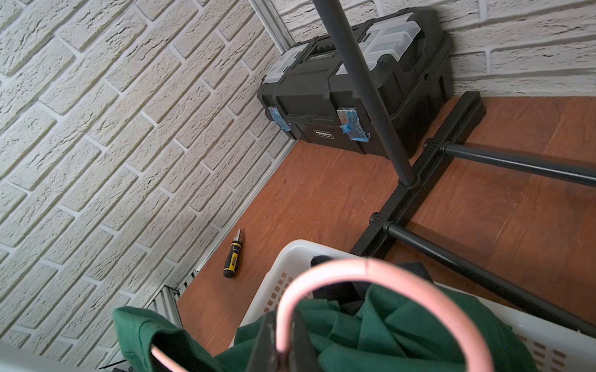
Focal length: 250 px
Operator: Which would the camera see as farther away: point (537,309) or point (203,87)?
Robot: The more distant is point (203,87).
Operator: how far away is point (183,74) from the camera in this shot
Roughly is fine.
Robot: 612 millimeters.
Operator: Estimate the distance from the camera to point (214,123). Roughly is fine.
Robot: Point (214,123) sits about 686 millimeters away.
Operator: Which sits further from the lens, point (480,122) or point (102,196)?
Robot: Looks like point (102,196).
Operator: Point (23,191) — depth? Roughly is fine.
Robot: About 485 millimeters from the camera.
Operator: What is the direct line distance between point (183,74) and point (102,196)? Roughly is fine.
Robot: Around 338 millimeters, point to point.
